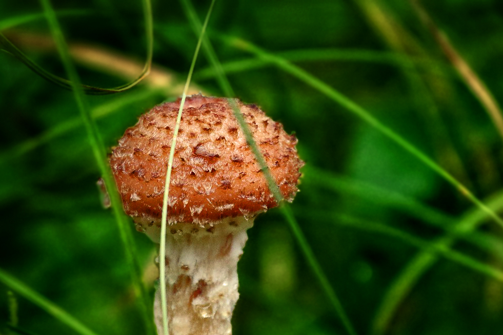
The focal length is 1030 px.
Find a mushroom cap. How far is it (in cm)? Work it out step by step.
Location: (202, 162)
Endpoints: (110, 167), (298, 158)
Span in pixels = sqrt((298 - 110)**2 + (167 - 158)**2) = 188 px
Physical span ~ 3.7 cm
Depth = focal length * physical span / span in pixels = 1030 * 3.7 / 188 = 20.3 cm
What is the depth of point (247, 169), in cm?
20.2
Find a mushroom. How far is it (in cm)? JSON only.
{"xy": [196, 245], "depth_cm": 21.3}
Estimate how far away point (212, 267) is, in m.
0.215
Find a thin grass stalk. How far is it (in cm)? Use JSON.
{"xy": [391, 136], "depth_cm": 24.6}
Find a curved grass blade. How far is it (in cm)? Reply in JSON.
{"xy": [308, 253], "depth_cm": 22.2}
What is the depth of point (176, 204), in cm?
19.6
